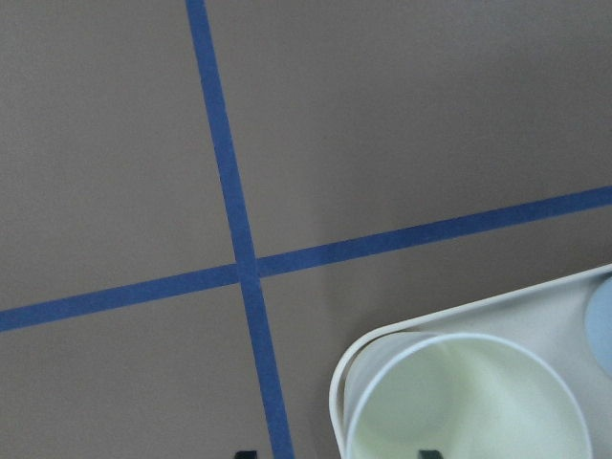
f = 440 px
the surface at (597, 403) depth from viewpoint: 22.0 cm.
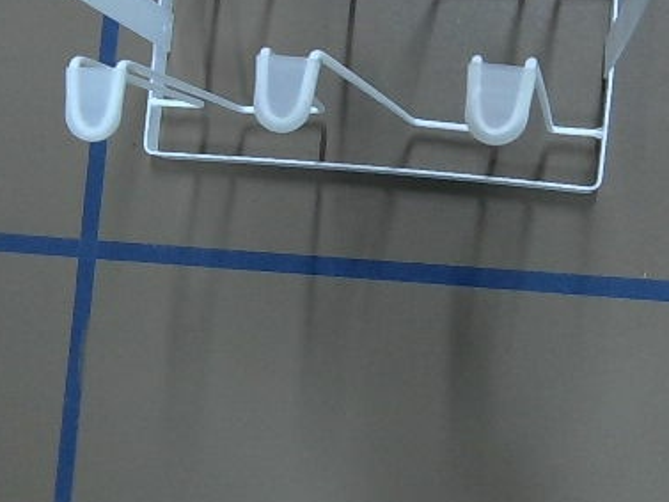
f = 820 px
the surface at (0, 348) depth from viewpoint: 44.9 cm.
